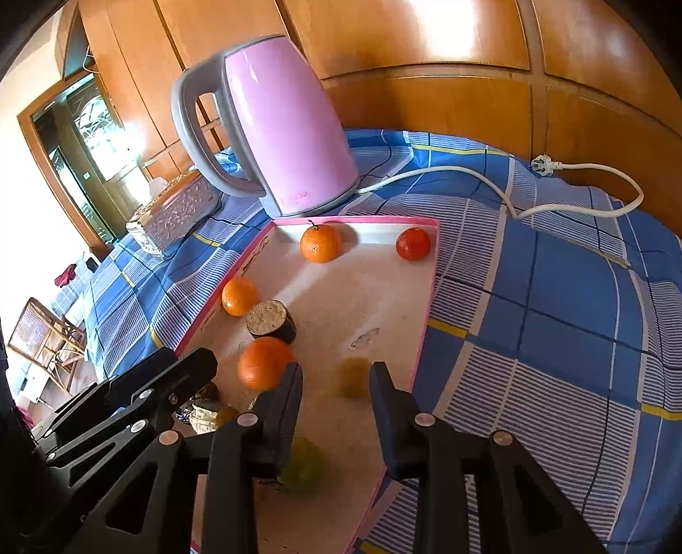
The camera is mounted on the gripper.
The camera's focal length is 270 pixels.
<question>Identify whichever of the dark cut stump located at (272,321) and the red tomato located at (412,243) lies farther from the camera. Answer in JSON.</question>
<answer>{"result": "red tomato"}</answer>
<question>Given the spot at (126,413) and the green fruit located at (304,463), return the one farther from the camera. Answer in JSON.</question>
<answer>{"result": "green fruit located at (304,463)"}</answer>
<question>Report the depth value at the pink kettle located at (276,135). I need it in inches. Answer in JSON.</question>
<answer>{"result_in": 10}</answer>
